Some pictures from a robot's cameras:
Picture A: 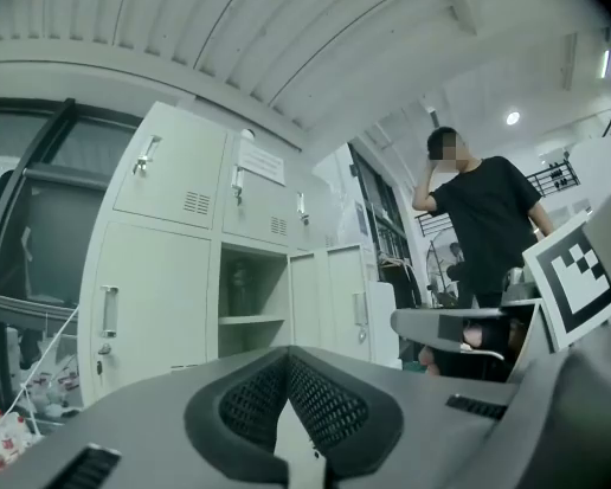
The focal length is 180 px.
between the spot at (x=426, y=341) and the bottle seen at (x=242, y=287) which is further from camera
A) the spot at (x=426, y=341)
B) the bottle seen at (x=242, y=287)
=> B)
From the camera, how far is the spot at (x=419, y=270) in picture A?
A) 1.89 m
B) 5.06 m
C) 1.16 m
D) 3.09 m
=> B)
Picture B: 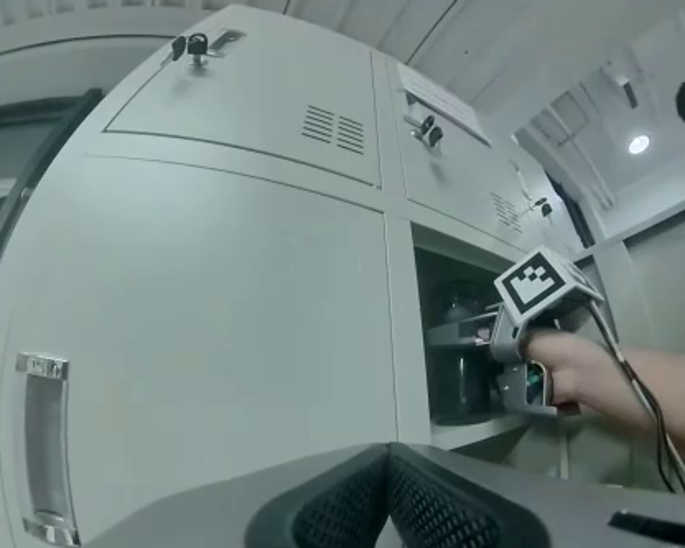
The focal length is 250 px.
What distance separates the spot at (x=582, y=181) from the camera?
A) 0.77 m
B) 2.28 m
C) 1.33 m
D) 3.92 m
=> D)
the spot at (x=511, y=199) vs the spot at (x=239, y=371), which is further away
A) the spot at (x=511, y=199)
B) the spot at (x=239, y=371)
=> A)
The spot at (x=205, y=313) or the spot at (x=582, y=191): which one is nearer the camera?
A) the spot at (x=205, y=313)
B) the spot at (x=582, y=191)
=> A)
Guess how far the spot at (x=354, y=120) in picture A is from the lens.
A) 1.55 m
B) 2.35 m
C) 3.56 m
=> A)
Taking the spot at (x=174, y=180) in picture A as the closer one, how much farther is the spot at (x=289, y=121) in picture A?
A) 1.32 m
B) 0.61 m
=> A)
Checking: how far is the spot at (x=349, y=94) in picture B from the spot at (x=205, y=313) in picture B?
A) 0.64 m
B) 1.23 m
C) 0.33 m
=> C)
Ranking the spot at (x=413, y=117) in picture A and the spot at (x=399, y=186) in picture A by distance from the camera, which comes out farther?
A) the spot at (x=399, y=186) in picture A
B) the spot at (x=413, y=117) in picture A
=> A)
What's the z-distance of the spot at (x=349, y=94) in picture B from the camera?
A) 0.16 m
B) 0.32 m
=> B)
